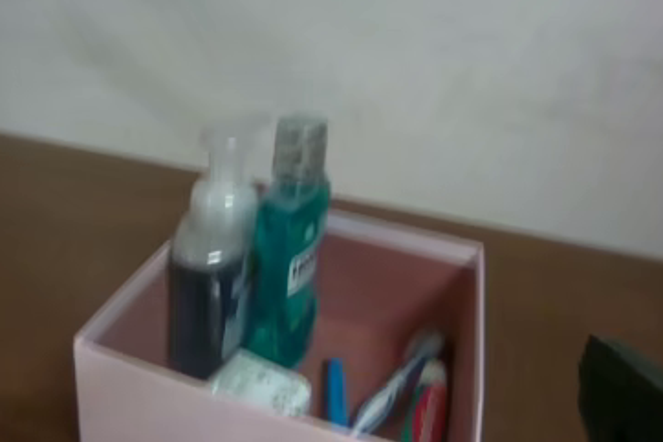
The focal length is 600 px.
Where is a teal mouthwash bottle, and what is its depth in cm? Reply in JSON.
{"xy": [295, 198], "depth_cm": 35.3}
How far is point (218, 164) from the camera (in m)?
0.36
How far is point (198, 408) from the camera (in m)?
0.27
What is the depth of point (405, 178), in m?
0.64
